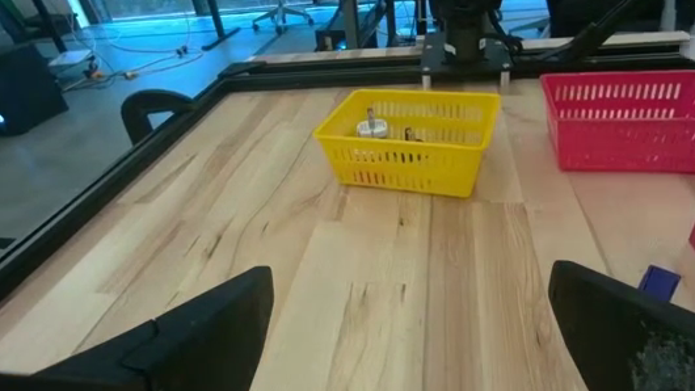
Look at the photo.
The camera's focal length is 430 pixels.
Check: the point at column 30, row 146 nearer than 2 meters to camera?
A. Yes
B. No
B. No
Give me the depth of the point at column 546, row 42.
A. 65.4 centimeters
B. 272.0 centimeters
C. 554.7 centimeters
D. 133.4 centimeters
A. 65.4 centimeters
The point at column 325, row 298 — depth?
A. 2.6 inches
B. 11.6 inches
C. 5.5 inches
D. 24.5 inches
B. 11.6 inches
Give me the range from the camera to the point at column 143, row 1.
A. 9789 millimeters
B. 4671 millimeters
B. 4671 millimeters
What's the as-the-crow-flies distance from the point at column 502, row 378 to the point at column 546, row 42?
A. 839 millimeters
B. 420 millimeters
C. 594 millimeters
C. 594 millimeters
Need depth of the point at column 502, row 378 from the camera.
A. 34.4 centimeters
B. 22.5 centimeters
B. 22.5 centimeters
